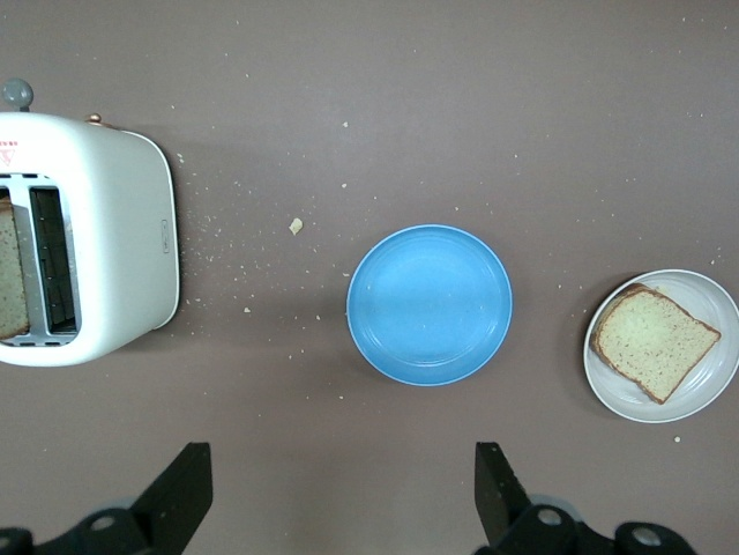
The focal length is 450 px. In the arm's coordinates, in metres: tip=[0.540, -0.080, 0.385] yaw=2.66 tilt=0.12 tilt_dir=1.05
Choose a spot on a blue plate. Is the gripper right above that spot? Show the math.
Blue plate: pixel (430, 300)
Where the gripper would land: (365, 269)
Error right in the image ≈ 0.079 m
Error up in the image ≈ -0.041 m
Image right, in the arm's axes = (cos(yaw), sin(yaw)) = (cos(2.66), sin(2.66)) = (-0.886, 0.463)
Image up, in the arm's axes = (-sin(yaw), cos(yaw)) = (-0.463, -0.886)
Move = error right * image right + error up * image up = 0.079 * (-0.886, 0.463) + (-0.041) * (-0.463, -0.886) = (-0.051, 0.073) m
Goal = tip + move = (0.540, -0.080) + (-0.051, 0.073) = (0.489, -0.007) m
Length of the move = sqrt((-0.051)^2 + 0.073^2) = 0.089 m
Lined up (within 0.02 m)? 0.089 >= 0.02, so no
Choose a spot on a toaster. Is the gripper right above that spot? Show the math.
Toaster: pixel (86, 185)
Where the gripper would land: (365, 269)
Error right in the image ≈ -0.230 m
Error up in the image ≈ 0.102 m
Image right, in the arm's axes = (cos(yaw), sin(yaw)) = (cos(2.66), sin(2.66)) = (-0.886, 0.463)
Image up, in the arm's axes = (-sin(yaw), cos(yaw)) = (-0.463, -0.886)
Move = error right * image right + error up * image up = -0.230 * (-0.886, 0.463) + 0.102 * (-0.463, -0.886) = (0.157, -0.197) m
Goal = tip + move = (0.540, -0.080) + (0.157, -0.197) = (0.697, -0.277) m
Length of the move = sqrt(0.157^2 + (-0.197)^2) = 0.252 m
Lined up (within 0.02 m)? 0.252 >= 0.02, so no
